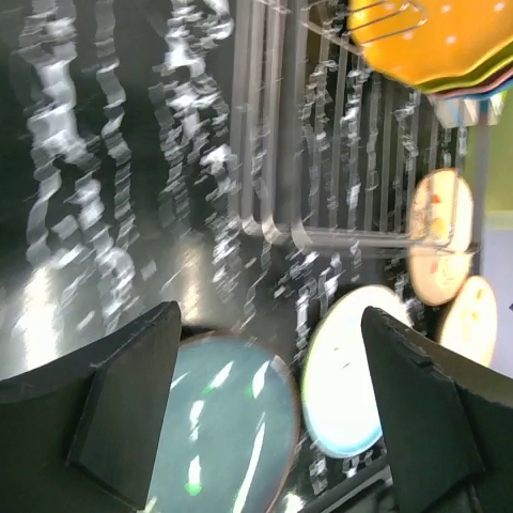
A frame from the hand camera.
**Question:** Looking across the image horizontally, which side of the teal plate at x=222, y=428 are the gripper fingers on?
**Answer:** Right

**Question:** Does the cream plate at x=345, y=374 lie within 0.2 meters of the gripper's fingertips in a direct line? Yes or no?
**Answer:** No

